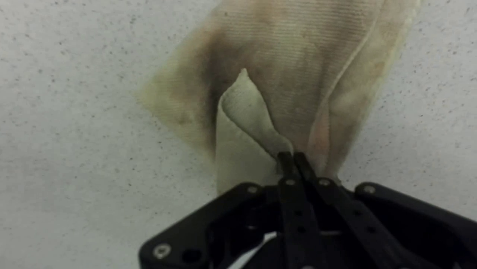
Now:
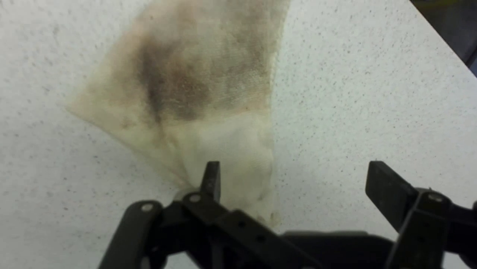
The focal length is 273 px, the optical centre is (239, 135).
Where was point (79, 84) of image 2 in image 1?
[149, 75]
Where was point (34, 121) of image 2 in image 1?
[108, 105]
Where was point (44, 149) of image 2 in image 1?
[115, 130]
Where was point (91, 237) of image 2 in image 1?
[148, 211]
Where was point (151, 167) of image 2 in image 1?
[208, 158]
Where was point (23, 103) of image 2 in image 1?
[100, 88]
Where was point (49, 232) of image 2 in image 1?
[114, 201]
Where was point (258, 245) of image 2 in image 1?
on the gripper
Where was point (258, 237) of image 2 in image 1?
on the gripper
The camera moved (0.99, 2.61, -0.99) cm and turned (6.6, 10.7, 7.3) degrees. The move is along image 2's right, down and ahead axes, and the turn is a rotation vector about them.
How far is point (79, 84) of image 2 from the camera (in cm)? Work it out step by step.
In image 1: (149, 75)
Lens distortion: small
Without the rotation = (149, 75) rotated by (-6.6, -10.7, -7.3) degrees = (85, 120)
Parallax in y = 120 − 84 = 36 px
Pixels from centre = 120 − 135 = -15 px
Depth = (focal length × move down − pixels from centre × move ahead) / parallax = (273 × 2.61 − (-15) × (-0.99)) / 36 = (712.53 − 14.85) / 36 = 697.68 / 36 = 19.4 cm
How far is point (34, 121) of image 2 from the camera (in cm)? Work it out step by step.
In image 1: (108, 105)
Lens distortion: small
Without the rotation = (108, 105) rotated by (-6.6, -10.7, -7.3) degrees = (38, 157)
Parallax in y = 157 − 121 = 36 px
Pixels from centre = 157 − 135 = 22 px
Depth = (focal length × move down − pixels from centre × move ahead) / parallax = (273 × 2.61 − 22 × (-0.99)) / 36 = (712.53 − (-21.78)) / 36 = 734.31 / 36 = 20.4 cm
